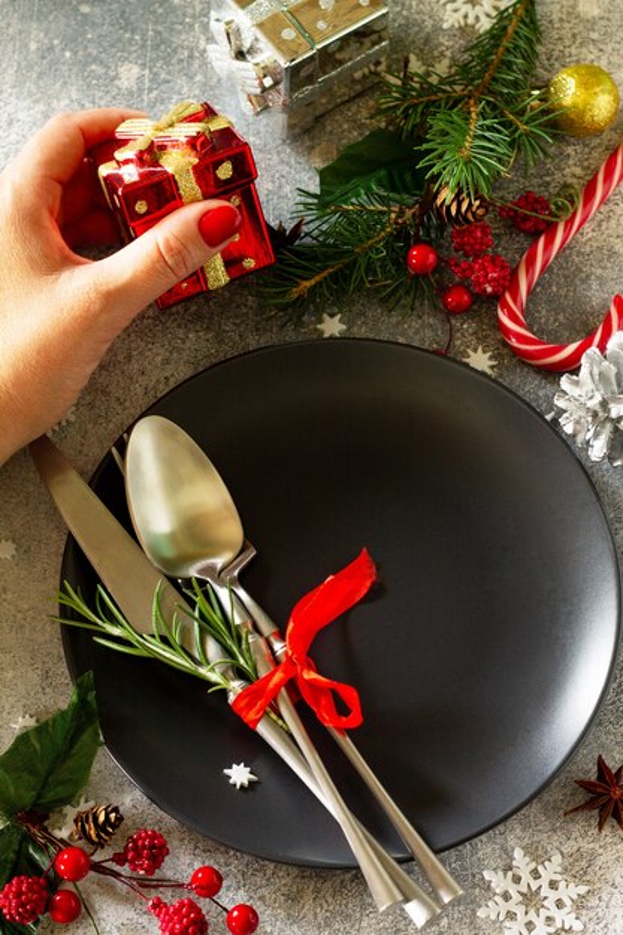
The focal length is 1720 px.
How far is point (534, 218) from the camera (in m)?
0.875
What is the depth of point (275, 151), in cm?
89.7
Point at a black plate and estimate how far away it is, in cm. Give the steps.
Position in the image: (431, 622)
Opposite edges: (292, 859), (457, 366)
Span in the image = √((457 − 292)² + (859 − 366)²) = 520 px
Actual span ≈ 24.7 cm
Distance = focal length × actual span / span in the image = 1720 × 24.7 / 520 = 81.7 cm
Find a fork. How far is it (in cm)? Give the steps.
Position in the image: (345, 743)
Opposite edges: (229, 566), (450, 901)
Span in the image = √((450 − 229)² + (901 − 566)²) = 401 px
Actual span ≈ 17.9 cm
Distance = focal length × actual span / span in the image = 1720 × 17.9 / 401 = 76.8 cm
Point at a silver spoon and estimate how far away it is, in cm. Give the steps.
Position in the image: (202, 550)
Opposite edges: (139, 424), (431, 913)
Span in the image = √((431 − 139)² + (913 − 424)²) = 570 px
Actual span ≈ 26.7 cm
Distance = focal length × actual span / span in the image = 1720 × 26.7 / 570 = 80.6 cm
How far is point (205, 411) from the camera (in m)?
0.831
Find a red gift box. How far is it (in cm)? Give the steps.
Position in the image: (186, 179)
Opposite edges: (132, 120), (254, 271)
Span in the image = √((254 − 132)² + (271 − 120)²) = 194 px
Actual span ≈ 9.0 cm
Distance = focal length × actual span / span in the image = 1720 × 9.0 / 194 = 79.8 cm
